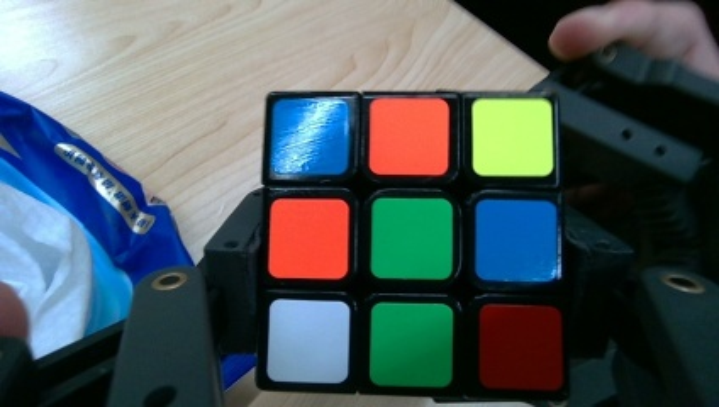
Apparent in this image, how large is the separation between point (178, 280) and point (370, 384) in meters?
0.04

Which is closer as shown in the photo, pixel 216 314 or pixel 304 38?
pixel 216 314

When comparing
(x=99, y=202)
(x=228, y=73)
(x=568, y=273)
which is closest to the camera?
(x=568, y=273)

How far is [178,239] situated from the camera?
15.4 cm

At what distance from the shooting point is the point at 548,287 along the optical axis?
66 mm

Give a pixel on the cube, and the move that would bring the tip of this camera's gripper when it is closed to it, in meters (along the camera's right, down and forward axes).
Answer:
(411, 243), offset (0.000, 0.006, -0.041)

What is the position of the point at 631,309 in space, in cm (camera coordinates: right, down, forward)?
(4.7, 1.8, 6.2)

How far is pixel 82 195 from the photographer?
163 millimetres

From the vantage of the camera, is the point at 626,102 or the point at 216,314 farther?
the point at 626,102

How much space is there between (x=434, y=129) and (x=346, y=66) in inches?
10.02

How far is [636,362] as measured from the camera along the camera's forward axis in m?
0.06

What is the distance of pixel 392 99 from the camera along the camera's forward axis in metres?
0.07

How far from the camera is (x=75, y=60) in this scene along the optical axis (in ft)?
0.74

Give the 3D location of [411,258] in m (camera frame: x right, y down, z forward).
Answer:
(0.010, 0.010, 0.070)

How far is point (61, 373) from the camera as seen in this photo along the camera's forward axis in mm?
58

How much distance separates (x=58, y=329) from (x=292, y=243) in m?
0.09

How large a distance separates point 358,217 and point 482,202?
0.078 feet

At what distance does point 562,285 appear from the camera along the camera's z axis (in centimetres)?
6.6
